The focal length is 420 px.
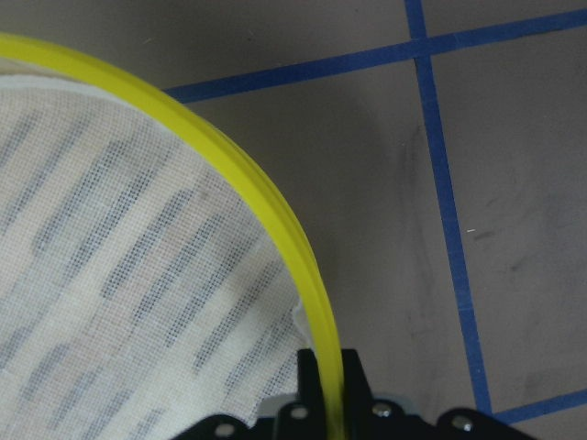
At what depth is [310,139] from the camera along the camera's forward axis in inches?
9.78

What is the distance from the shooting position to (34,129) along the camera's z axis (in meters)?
0.148

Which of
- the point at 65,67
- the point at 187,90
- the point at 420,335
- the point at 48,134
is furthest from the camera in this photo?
the point at 420,335

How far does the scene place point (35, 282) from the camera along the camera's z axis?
0.520 feet

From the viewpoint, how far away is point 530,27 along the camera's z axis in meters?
0.255

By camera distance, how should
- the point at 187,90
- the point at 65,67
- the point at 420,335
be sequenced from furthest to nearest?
1. the point at 420,335
2. the point at 187,90
3. the point at 65,67

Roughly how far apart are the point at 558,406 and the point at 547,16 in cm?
24.7

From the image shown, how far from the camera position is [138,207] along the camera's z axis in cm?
15.7

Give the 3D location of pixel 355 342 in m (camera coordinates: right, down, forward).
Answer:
(0.034, 0.077, 0.259)

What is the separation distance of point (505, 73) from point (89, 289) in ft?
0.830

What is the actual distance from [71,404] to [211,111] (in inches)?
6.29

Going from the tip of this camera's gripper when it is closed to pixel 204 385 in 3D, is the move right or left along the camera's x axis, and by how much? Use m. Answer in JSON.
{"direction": "left", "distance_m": 0.048}

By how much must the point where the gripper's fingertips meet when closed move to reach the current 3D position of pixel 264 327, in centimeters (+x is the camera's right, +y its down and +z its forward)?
(-2.4, -1.8, 0.3)

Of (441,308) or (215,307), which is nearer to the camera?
(215,307)

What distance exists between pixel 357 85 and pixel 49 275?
0.607 ft

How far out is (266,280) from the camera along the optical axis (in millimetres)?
160

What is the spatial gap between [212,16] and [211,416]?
212 mm

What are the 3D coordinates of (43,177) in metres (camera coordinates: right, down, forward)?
(-0.092, -0.014, 0.152)

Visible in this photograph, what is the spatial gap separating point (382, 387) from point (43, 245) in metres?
0.204

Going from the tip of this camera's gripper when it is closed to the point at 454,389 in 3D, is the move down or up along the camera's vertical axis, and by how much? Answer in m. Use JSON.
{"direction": "down", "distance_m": 0.049}

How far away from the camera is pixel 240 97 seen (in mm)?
243

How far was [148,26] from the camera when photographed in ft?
0.775

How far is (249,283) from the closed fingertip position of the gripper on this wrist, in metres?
0.046

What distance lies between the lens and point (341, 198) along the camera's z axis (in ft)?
0.828

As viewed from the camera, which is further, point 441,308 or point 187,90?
point 441,308

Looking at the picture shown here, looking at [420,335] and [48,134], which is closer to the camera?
[48,134]

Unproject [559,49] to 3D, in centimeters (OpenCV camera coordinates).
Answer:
(16.0, -10.3, 25.8)
